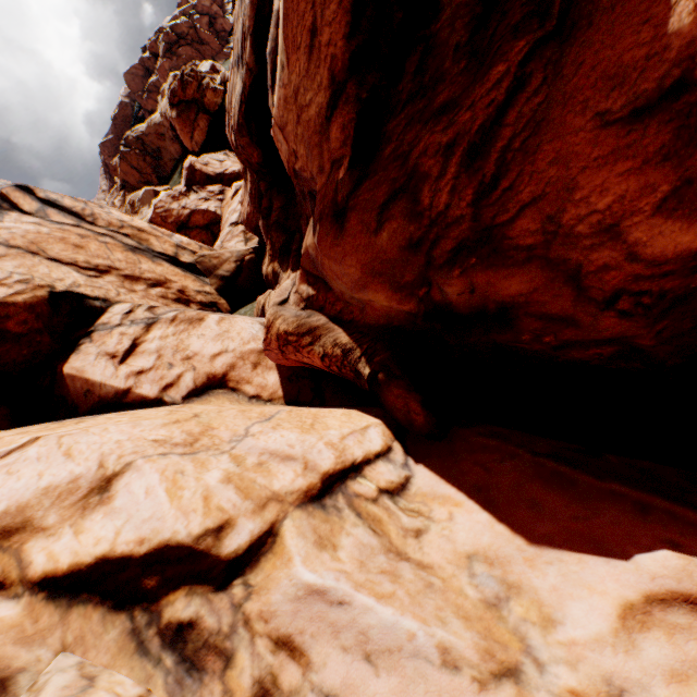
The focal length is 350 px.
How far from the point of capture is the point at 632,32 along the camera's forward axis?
369cm

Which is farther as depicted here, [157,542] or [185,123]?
[185,123]

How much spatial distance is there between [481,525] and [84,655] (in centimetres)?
613

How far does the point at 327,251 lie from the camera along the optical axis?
7844mm

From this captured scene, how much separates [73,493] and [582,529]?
28.1 feet

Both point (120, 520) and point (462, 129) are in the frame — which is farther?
point (120, 520)

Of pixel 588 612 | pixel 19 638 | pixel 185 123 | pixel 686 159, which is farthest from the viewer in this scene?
pixel 185 123

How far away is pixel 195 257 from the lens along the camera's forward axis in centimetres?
2214

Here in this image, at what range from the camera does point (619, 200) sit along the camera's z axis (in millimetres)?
3926

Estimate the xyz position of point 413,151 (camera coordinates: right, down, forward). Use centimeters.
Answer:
(110, -335, 594)

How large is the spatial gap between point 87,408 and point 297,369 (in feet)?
24.2

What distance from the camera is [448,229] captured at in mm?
5863

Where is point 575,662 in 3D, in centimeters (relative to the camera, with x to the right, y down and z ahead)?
(248, 344, 381)

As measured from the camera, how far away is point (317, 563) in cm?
577

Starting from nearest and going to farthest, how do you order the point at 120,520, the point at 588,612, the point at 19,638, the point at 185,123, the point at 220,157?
the point at 588,612 < the point at 19,638 < the point at 120,520 < the point at 220,157 < the point at 185,123

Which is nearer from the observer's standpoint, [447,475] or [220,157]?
[447,475]

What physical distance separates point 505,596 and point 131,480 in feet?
22.1

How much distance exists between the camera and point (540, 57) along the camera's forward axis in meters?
4.61

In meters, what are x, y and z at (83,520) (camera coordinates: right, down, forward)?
(-4.75, 3.07, 6.24)

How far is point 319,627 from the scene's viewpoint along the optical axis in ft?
15.0

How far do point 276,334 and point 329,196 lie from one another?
4.30 m

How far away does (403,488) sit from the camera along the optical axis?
22.4 ft

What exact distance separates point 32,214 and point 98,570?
1857 cm
